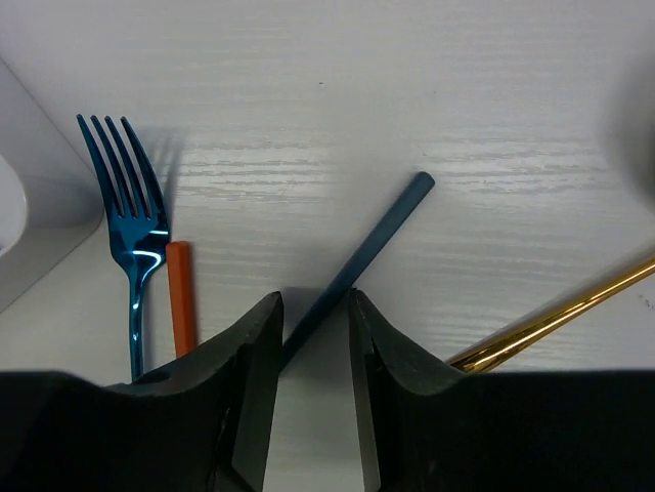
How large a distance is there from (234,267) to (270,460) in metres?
0.08

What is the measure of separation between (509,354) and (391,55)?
11.4 centimetres

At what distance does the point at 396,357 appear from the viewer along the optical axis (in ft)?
0.28

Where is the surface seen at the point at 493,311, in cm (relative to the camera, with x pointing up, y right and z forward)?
(-2.3, 6.0, 14.7)

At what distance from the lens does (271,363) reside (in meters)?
0.12

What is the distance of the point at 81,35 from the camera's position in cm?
14.6

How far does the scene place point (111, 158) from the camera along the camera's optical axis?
0.14m

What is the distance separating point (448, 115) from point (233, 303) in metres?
0.10

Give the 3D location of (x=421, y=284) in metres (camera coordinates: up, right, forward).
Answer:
(-0.013, 0.033, 0.148)

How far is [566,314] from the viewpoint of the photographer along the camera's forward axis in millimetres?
143

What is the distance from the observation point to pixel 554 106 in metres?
0.14

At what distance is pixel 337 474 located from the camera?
0.531ft

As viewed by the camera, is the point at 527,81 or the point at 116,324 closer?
the point at 527,81

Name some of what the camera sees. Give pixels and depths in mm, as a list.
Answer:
- gold utensil (573,312): 142 mm
- dark blue utensil handle (374,242): 145 mm

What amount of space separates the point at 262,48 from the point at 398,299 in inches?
4.03

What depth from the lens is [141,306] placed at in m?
0.16

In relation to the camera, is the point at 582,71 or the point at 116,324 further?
the point at 116,324
